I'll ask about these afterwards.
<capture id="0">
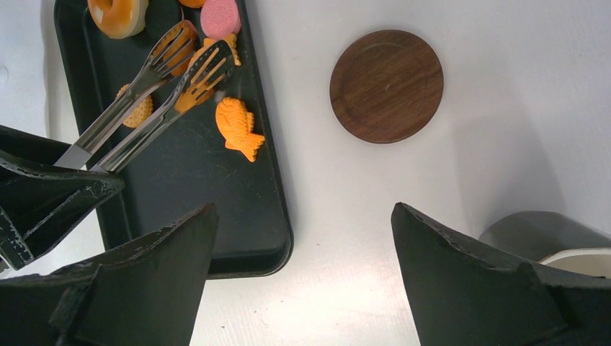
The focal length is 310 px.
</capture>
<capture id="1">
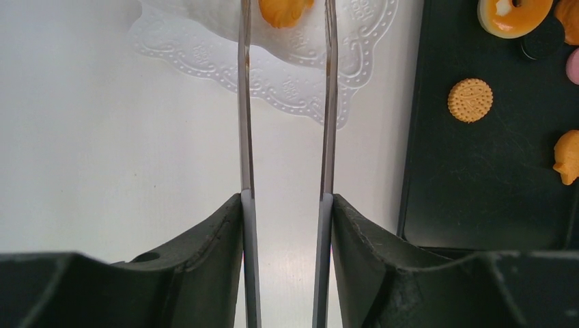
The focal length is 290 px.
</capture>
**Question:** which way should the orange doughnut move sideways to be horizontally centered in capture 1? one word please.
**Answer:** Left.

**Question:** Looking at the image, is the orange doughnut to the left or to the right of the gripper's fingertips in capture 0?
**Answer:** Left.

